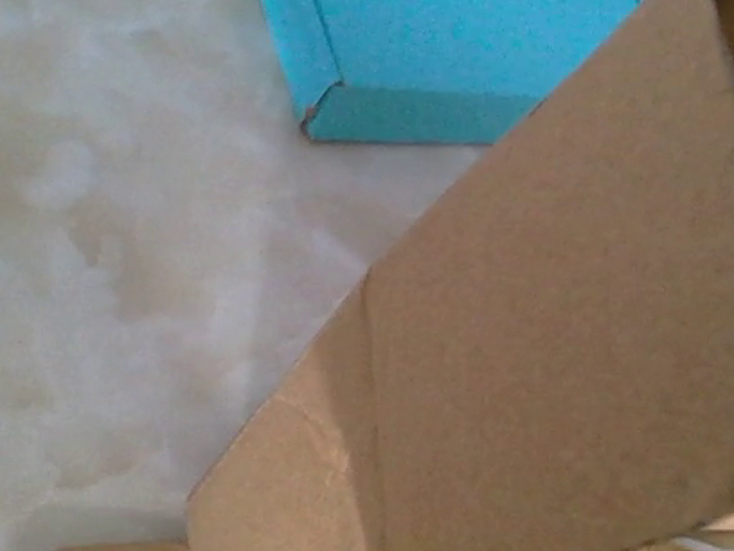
Input: How much more distant from the viewpoint is the teal flat box at (447, 8) than the spot at (119, 357)?
Output: Roughly 8.2 cm.
Input: Tell me how far into the scene the spot at (209, 290) sits, measured from the camera.
Output: Roughly 22.6 cm.
Input: Camera distance of the spot at (599, 548)?
Output: Roughly 5.8 cm.
Input: distance the teal flat box at (447, 8) and the spot at (209, 290)
Output: Roughly 15.0 cm.
Input: Would the spot at (164, 492) be more than 12 cm from the camera in this shot? Return a boolean.
Output: True
